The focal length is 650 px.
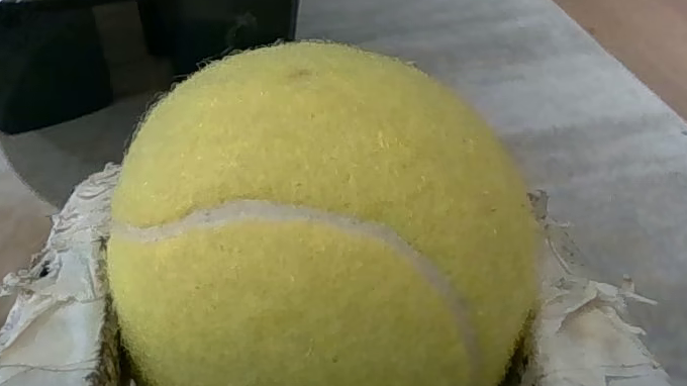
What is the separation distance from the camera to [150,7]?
133.4 centimetres

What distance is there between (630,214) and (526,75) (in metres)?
0.400

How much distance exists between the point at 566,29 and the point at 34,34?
1084 millimetres

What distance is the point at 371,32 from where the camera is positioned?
148.0 centimetres

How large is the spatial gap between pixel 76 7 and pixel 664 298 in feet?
2.790

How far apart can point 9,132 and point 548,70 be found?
106.9 centimetres

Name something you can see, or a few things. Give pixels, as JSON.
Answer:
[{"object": "tennis ball", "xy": [319, 256]}]

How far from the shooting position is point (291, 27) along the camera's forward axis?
103.9 centimetres

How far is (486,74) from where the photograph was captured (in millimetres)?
1362

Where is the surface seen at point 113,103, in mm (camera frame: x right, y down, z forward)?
(-465, -180, 1269)

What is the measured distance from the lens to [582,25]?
1.506 meters

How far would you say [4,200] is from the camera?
3.498ft

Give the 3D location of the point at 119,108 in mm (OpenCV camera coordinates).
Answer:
(-449, -168, 1259)

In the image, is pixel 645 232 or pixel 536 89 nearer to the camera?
pixel 645 232

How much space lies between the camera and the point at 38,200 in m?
1.067

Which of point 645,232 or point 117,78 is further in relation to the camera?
point 117,78

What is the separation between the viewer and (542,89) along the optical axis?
1327mm
